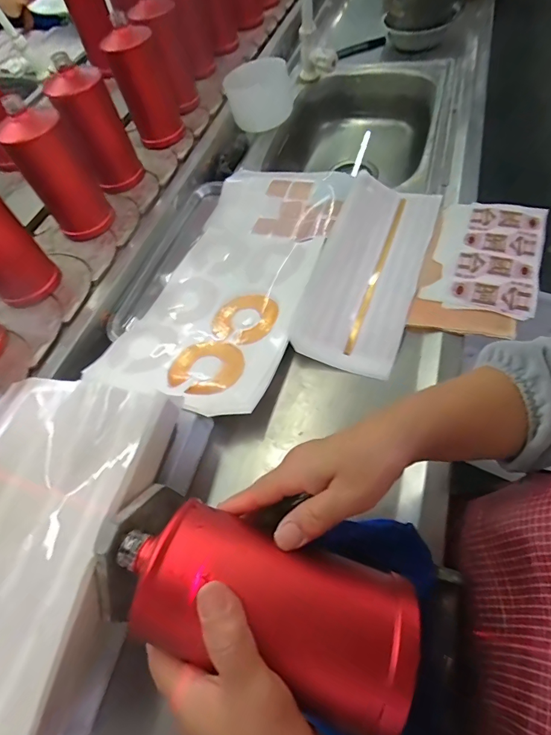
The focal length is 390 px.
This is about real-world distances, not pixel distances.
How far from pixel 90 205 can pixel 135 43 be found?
27.5cm

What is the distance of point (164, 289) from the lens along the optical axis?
576 millimetres

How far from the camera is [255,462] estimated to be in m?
0.419

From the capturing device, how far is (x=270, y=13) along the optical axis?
98.1 centimetres

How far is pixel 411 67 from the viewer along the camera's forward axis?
80.5 centimetres

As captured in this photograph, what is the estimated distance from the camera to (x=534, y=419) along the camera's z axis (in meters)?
0.296

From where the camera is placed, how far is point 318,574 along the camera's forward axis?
0.824 ft

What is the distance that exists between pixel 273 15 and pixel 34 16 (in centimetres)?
78.7

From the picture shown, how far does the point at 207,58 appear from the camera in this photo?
2.825 ft

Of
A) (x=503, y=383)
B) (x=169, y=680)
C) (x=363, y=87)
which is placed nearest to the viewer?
(x=169, y=680)

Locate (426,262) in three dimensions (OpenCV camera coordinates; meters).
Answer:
(0.196, -0.137, 0.499)

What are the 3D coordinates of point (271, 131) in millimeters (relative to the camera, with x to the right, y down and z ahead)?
(-8, -468, 754)

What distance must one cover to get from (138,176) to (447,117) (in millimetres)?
576

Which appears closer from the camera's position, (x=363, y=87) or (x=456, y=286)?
(x=456, y=286)

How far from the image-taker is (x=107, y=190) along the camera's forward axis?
67.6cm

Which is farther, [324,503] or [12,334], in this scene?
[12,334]

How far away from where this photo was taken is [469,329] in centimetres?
44.3

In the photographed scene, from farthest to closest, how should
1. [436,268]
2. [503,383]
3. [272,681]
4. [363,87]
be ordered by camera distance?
[363,87] → [436,268] → [503,383] → [272,681]

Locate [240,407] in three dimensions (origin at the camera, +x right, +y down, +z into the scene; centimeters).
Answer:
(-3.6, 4.1, 40.6)

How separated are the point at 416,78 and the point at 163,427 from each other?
3.010 ft

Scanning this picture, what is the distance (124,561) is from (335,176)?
1.971 feet

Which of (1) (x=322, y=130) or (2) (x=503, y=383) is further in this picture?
(1) (x=322, y=130)

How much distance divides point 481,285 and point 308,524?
37.4 cm
